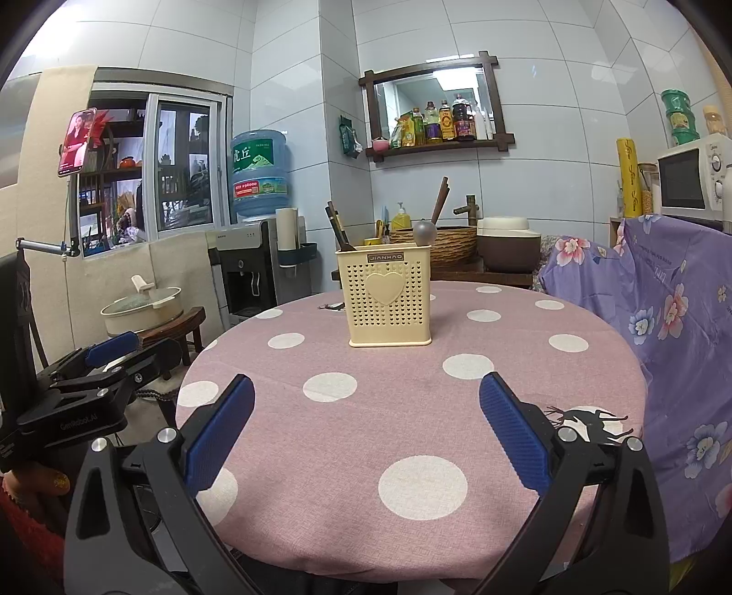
the camera and the spot at pixel x=489, y=153 less than 81 inches apart? Return a boolean.
Answer:
true
The spot at pixel x=543, y=236 is less than 30 inches from camera, true? Return a boolean.
Answer:
false
Identify the one closer to the camera: the spot at pixel x=559, y=250 or the spot at pixel x=237, y=450. Reply in plain English.
Answer:
In the comparison between the spot at pixel x=559, y=250 and the spot at pixel x=237, y=450, the closer to the camera is the spot at pixel x=237, y=450.
From the camera's point of view, which is nearer: the spot at pixel x=351, y=460 or the spot at pixel x=568, y=300? Reply in plain English.
Answer:
Depth-wise, of the spot at pixel x=351, y=460 and the spot at pixel x=568, y=300, the nearer is the spot at pixel x=351, y=460.
Please determine how far apart the spot at pixel x=351, y=460 and the spot at pixel x=568, y=300 are. Reply in plain English.
Answer:
As the crow flies, the spot at pixel x=351, y=460 to the spot at pixel x=568, y=300 is 32.8 inches.
